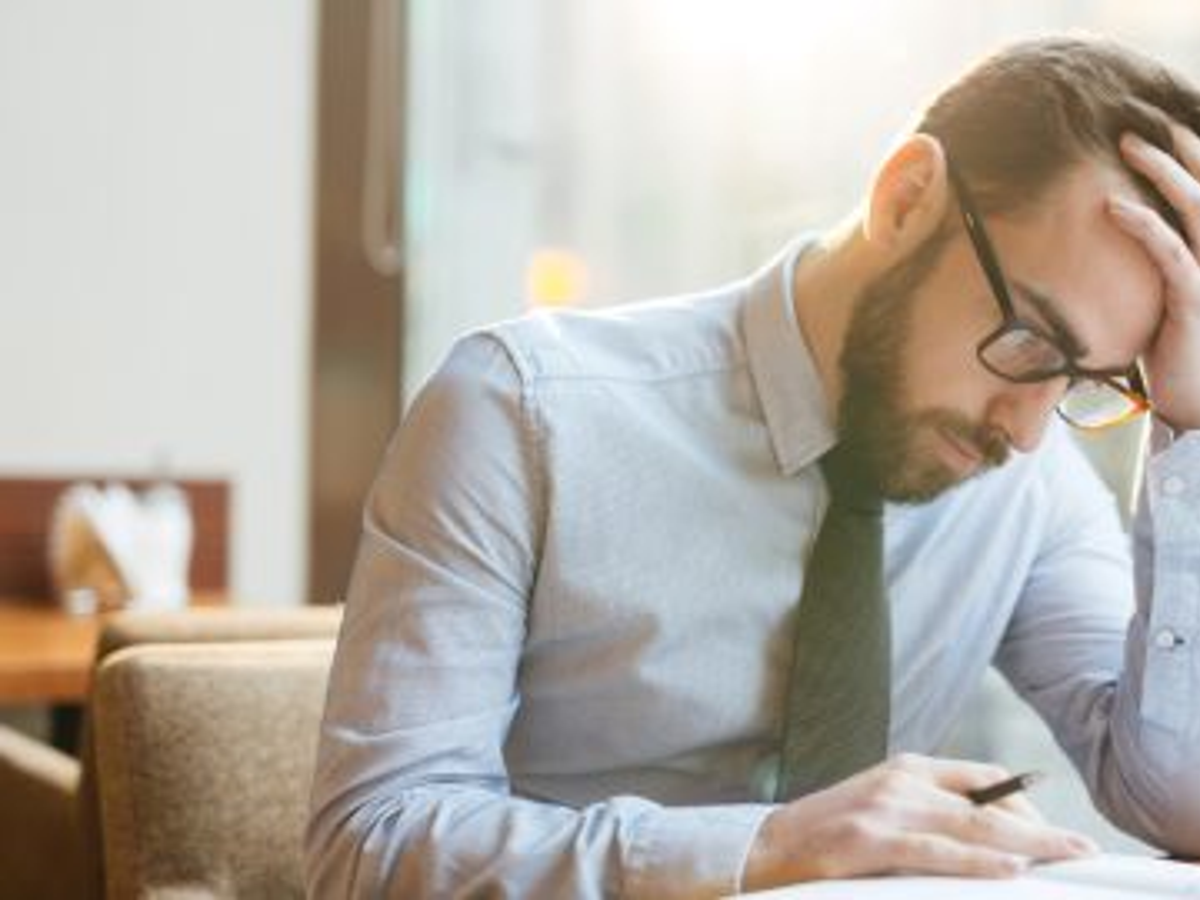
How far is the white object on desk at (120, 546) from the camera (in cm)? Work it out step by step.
Edge pixels: (48, 546), (192, 546)
Real size: about 31.7 cm
Size in pixels = 192 - 48 = 144 px
Focal length: about 1300 px
Depth = focal length * real size / size in pixels = 1300 * 31.7 / 144 = 286.2 cm
